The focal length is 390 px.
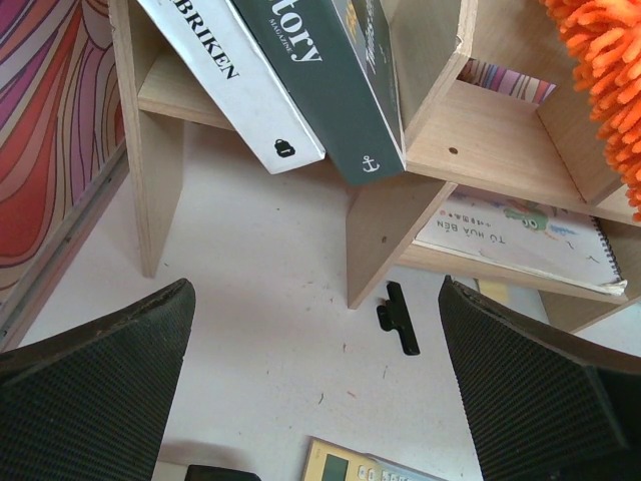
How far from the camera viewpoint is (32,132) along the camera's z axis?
411 millimetres

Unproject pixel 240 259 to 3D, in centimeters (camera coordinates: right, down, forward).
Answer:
(-10.2, 2.4, 50.2)

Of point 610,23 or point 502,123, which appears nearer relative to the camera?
point 610,23

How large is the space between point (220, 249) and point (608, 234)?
20.12 inches

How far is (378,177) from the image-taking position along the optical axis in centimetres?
25.3

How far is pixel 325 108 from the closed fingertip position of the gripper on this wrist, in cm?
10.6

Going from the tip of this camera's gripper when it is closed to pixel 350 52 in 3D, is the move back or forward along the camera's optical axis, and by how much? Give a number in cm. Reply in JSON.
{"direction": "forward", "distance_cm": 3.4}

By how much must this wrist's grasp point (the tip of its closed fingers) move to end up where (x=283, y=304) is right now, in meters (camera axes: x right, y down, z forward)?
(-0.043, 0.060, 0.333)

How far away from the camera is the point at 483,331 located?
108mm

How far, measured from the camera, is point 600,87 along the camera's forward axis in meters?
0.258

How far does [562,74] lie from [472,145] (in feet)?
0.448

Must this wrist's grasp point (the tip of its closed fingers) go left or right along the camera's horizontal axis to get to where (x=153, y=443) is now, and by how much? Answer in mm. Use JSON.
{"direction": "left", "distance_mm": 47}

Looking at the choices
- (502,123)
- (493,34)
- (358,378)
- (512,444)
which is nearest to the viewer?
(512,444)

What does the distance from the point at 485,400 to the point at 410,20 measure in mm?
286

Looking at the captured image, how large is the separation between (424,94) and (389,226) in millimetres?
185

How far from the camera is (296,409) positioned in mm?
415

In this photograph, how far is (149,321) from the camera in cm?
11.0

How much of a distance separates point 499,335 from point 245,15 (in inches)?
6.33

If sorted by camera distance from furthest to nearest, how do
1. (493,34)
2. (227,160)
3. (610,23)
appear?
1. (227,160)
2. (493,34)
3. (610,23)

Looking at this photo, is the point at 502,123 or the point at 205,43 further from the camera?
the point at 502,123

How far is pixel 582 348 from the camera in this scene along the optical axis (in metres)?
0.081

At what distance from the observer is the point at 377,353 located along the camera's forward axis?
1.572 feet

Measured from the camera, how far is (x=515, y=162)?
34.4cm

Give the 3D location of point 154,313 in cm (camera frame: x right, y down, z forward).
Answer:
(-4.8, 2.1, 11.3)

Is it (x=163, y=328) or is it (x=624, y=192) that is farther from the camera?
(x=624, y=192)

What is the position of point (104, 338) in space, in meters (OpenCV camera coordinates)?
(-0.049, 0.022, 0.089)
